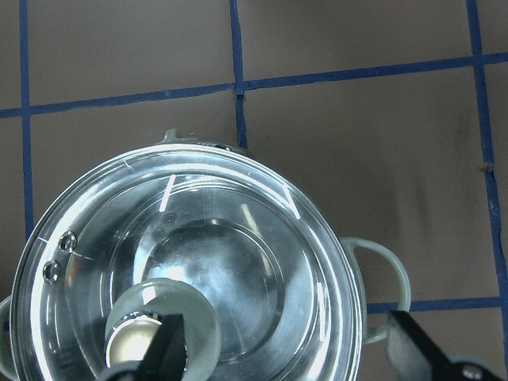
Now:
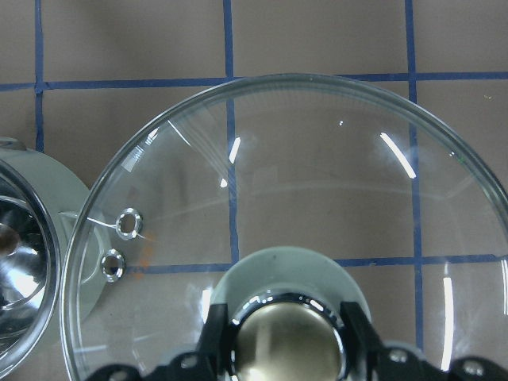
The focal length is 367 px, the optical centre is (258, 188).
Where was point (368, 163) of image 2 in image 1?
out of view
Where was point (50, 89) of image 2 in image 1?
[252, 89]
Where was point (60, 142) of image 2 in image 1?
[268, 151]
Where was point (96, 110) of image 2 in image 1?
[310, 110]
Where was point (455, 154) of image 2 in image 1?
out of view
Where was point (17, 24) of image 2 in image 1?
[210, 16]
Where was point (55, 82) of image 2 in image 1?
[258, 80]
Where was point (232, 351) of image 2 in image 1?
moved
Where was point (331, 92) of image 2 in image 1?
out of view
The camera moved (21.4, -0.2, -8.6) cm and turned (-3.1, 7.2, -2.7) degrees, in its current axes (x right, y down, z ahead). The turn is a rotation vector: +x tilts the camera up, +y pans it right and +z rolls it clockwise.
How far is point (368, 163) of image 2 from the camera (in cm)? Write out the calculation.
Match in image 1: out of view, so can't triangulate
Depth ≈ 46.2 cm
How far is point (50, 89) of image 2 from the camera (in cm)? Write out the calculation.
Match in image 1: (252, 89)
Lens distortion: small
Corrected for the turn = (252, 89) rotated by (3.1, -7.2, 2.7) degrees = (210, 65)
Shift in x = 210 − 50 = 160 px
Pixels from centre = 210 − 258 = -48 px
Depth = (focal length × move right − pixels from centre × move ahead) / shift = (367 × 21.4 − (-48) × (-8.6)) / 160 = (7853.8 − 412.8) / 160 = 7441 / 160 = 46.5 cm
